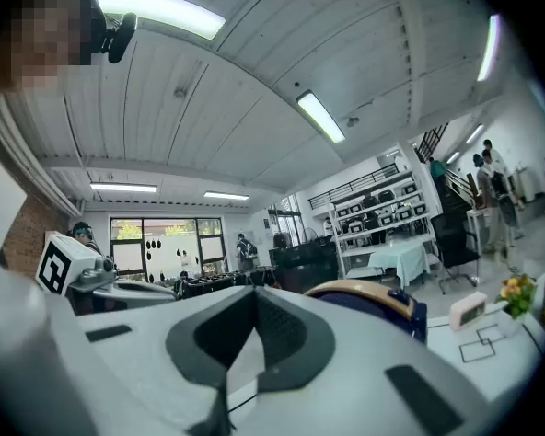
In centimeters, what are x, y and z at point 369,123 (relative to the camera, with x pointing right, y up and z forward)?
(184.1, 173.6, 206.4)

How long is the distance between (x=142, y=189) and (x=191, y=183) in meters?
1.062

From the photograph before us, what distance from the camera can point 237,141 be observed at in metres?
2.004

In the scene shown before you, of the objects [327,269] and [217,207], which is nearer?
[327,269]

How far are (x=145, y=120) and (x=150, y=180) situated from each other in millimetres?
1502

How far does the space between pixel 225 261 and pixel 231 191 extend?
2.477 m

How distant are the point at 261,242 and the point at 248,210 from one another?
1.308 m

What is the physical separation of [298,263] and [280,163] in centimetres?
236.2

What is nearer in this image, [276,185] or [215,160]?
[215,160]

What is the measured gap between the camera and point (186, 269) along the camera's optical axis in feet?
11.733

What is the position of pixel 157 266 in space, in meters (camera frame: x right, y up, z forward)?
(-3.187, -1.372, 3.029)

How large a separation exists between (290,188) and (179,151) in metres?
3.121

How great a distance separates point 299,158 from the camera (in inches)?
113.00

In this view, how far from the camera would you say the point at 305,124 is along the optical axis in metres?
1.949

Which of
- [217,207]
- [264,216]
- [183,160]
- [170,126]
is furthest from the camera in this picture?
[264,216]

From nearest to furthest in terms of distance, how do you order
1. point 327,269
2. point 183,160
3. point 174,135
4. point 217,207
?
point 327,269 < point 174,135 < point 183,160 < point 217,207

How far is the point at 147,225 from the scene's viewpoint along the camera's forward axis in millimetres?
3082

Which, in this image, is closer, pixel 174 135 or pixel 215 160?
pixel 174 135

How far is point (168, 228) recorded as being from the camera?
3.503 metres

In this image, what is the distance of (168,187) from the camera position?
2615 millimetres

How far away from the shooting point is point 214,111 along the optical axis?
1387 mm

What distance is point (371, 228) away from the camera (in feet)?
8.375

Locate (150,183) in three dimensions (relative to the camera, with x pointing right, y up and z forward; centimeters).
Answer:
(-253.9, 74.9, 224.8)
